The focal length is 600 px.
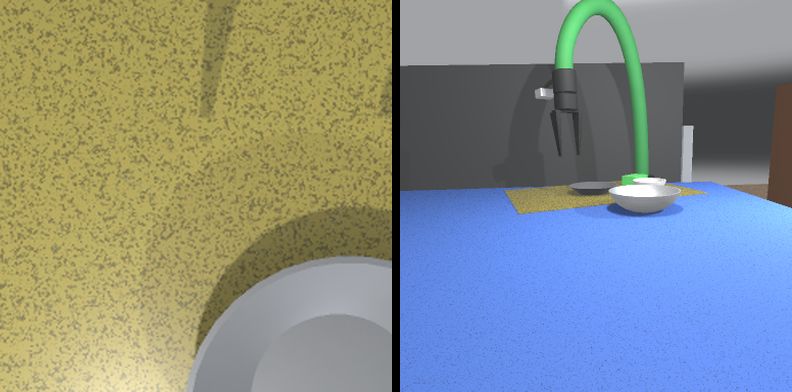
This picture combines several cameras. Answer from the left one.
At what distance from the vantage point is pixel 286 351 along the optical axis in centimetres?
27.5

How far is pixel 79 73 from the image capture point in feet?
0.874

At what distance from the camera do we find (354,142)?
0.883 feet

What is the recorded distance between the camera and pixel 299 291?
10.29 inches

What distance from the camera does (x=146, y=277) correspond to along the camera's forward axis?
27.6 cm

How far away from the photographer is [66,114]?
0.268 meters

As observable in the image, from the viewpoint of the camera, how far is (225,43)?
26.5cm

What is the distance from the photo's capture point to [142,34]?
0.265m

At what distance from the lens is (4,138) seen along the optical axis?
0.885ft
